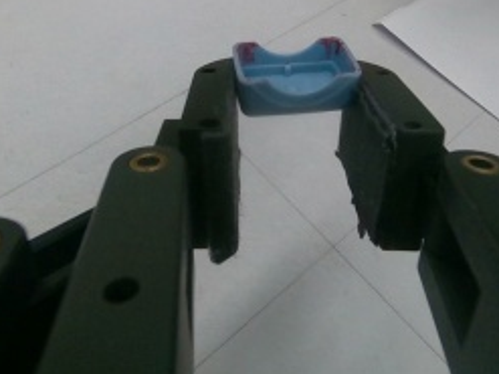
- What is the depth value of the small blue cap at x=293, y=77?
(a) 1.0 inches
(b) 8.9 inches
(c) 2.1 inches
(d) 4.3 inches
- d
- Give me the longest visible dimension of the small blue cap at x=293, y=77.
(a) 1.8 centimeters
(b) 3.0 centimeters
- b
